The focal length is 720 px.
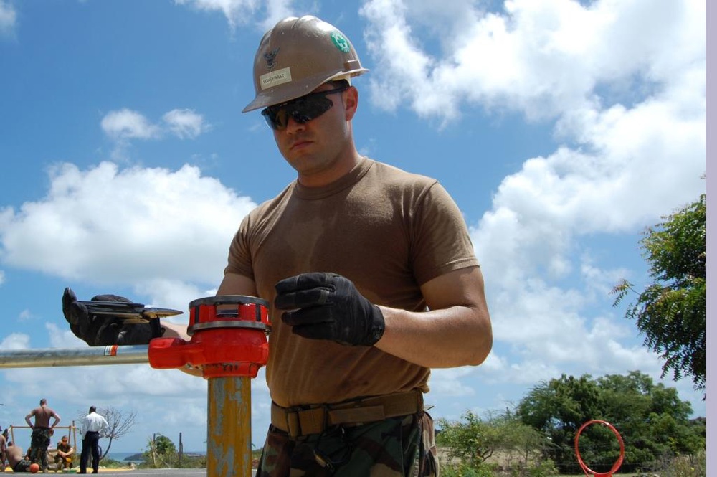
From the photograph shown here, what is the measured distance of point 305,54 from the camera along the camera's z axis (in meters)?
2.60

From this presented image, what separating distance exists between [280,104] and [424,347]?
103 cm

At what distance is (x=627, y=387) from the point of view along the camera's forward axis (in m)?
30.1

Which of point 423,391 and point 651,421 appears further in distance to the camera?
point 651,421

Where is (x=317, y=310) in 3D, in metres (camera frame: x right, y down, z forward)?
(-0.10, 0.17, 1.70)

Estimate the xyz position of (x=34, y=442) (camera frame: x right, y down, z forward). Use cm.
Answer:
(-687, 434, 1522)

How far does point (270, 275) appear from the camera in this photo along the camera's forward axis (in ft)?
8.75

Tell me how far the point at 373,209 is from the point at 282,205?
503 mm

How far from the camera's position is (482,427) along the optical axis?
52.8 ft

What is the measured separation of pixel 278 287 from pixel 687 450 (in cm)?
2537

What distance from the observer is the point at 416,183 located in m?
2.55

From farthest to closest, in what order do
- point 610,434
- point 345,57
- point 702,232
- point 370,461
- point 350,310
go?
1. point 610,434
2. point 702,232
3. point 345,57
4. point 370,461
5. point 350,310

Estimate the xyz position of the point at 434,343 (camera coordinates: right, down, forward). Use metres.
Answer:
(0.23, 0.32, 2.16)

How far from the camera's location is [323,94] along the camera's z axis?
8.49 feet

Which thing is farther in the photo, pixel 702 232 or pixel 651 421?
pixel 651 421

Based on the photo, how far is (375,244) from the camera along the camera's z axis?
2475 mm

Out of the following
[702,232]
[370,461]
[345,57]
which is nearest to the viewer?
[370,461]

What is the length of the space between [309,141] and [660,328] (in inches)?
596

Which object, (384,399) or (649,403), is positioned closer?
(384,399)

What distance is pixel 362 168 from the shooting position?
8.91ft

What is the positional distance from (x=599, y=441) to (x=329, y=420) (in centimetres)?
2553

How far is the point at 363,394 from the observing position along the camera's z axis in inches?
93.8

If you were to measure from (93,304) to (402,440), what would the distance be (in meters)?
1.10
